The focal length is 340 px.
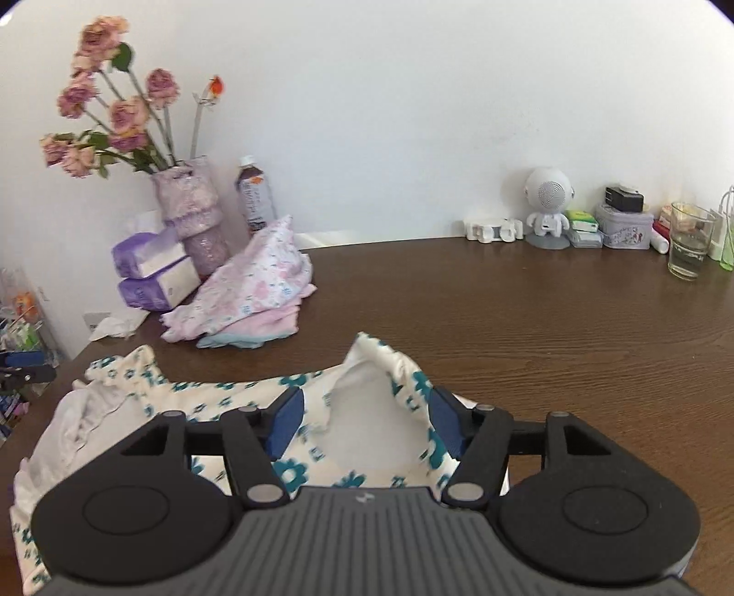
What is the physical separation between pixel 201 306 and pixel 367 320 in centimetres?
24.7

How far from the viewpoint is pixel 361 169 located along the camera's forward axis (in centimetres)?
58.8

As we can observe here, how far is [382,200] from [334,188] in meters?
0.094

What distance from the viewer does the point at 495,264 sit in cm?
48.9

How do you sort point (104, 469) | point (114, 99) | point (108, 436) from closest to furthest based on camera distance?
1. point (104, 469)
2. point (108, 436)
3. point (114, 99)

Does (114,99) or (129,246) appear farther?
(114,99)

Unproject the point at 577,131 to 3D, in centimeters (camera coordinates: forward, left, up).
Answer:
(45.8, -37.0, 31.4)

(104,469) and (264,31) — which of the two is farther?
(264,31)

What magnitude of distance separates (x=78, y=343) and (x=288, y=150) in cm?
142.3

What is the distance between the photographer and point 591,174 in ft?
1.612

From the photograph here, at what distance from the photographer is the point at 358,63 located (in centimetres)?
48.1

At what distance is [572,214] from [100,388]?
2.569 feet

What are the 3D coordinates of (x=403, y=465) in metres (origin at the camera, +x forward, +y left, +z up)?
(0.229, -0.026, -0.112)

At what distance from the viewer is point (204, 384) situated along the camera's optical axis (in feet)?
1.146

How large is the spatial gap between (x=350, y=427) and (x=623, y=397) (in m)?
0.244

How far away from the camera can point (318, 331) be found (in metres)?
0.416

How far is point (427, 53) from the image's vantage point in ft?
1.478

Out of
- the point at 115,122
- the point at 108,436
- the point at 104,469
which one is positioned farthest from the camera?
the point at 115,122

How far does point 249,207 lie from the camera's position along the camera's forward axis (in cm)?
59.5

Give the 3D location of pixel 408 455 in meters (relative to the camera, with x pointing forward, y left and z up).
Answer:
(0.234, -0.031, -0.106)

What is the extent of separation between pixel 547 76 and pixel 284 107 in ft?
1.565

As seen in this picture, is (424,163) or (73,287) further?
(73,287)

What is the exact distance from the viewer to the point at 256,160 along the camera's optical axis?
0.610 meters
